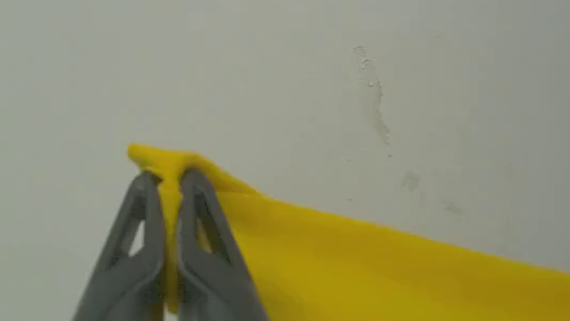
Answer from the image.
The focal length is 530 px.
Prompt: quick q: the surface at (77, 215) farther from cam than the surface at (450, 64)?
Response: no

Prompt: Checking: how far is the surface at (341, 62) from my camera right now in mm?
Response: 495mm, roughly.

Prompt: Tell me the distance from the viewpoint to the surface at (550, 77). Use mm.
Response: The surface at (550, 77) sits about 551mm away.

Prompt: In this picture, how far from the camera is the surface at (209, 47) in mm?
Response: Close to 462mm.

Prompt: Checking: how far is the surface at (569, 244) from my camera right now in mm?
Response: It's roughly 545mm from the lens.

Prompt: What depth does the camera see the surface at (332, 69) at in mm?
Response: 492mm.

